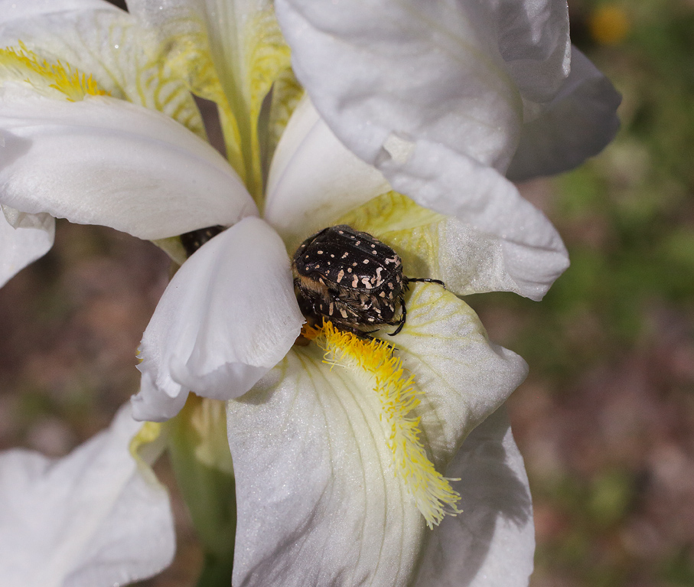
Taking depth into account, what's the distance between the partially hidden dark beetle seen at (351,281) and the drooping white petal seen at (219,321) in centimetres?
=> 1.4 centimetres
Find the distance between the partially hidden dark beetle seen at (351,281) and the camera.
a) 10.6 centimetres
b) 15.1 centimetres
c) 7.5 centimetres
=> a
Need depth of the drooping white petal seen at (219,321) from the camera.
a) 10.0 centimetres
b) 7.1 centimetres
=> a
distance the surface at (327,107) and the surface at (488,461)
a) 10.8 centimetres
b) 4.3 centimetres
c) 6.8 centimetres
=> b
